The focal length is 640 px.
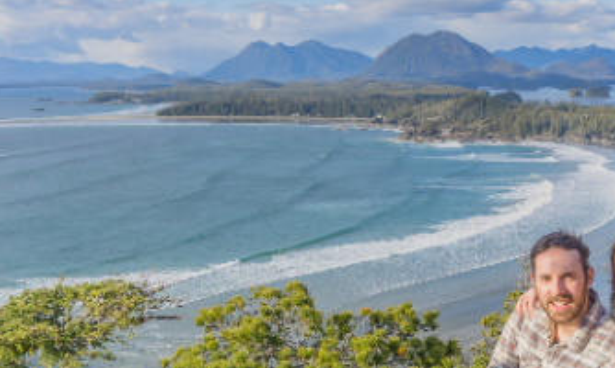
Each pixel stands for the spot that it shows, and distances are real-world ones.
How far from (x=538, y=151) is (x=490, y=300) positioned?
50336 millimetres

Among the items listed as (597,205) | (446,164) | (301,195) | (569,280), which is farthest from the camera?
(446,164)

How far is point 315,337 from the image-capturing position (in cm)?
972

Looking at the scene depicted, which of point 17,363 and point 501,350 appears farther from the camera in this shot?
point 17,363

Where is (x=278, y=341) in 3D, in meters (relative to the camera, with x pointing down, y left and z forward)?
(2.16, 0.37, 8.70)

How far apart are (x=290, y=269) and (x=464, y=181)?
24.7m

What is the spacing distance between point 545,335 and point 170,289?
20.5 metres

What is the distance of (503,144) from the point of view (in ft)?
255

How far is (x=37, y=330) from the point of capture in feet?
28.3

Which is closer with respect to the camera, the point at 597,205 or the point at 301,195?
the point at 597,205

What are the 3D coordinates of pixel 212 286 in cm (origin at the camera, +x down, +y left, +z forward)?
(363, 330, 2277)

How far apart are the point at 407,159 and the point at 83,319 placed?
5333 cm

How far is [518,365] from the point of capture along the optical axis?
317 centimetres

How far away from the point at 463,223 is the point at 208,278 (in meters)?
13.7

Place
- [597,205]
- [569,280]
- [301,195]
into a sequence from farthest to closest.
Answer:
[301,195]
[597,205]
[569,280]

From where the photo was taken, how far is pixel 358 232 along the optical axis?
30.2m

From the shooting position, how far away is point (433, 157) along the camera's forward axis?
207 feet

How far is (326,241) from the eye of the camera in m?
28.8

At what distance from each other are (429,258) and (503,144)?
185ft

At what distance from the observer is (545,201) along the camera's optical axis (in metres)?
35.7

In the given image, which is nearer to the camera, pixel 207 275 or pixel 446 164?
pixel 207 275

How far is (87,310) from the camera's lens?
32.7 ft

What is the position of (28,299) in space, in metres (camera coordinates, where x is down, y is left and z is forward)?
(1.68, 4.01, 9.55)
